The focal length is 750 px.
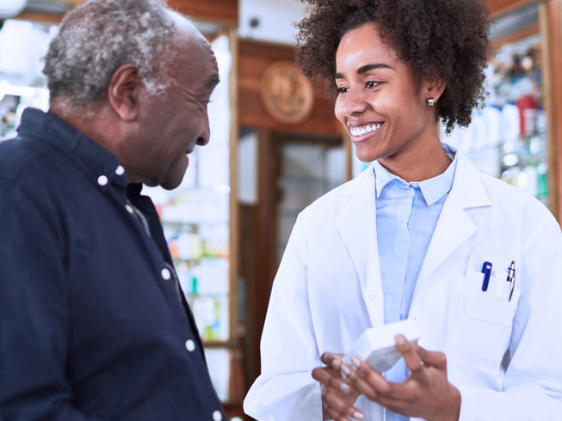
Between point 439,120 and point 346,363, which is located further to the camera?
point 439,120

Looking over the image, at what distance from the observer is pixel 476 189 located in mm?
1665

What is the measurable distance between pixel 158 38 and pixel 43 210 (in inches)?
13.4

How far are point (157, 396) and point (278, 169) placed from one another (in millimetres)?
6096

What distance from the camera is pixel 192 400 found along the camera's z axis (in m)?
1.03

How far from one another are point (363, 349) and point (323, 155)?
6.45 metres

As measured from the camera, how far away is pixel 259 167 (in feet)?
22.5

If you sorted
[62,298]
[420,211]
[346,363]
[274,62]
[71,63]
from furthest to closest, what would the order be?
1. [274,62]
2. [420,211]
3. [346,363]
4. [71,63]
5. [62,298]

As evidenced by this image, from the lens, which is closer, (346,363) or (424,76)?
(346,363)

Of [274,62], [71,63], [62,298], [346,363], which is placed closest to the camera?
[62,298]

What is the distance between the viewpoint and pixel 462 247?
1.59 m

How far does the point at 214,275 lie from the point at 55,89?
12.8 ft

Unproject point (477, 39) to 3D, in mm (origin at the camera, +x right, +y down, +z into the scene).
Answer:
(485, -425, 1866)

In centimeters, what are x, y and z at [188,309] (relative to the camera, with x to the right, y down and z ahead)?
(-15, 16, 122)

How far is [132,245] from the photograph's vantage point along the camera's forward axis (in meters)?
1.06

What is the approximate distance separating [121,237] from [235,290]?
3.93m

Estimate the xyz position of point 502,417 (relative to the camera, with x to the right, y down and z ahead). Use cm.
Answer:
(41, 39, 141)

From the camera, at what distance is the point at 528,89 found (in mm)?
4677

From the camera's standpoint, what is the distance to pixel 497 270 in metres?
1.54

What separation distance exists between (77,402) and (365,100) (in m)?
0.97

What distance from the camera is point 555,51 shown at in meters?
4.38

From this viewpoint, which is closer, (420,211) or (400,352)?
(400,352)

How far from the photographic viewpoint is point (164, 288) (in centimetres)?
109
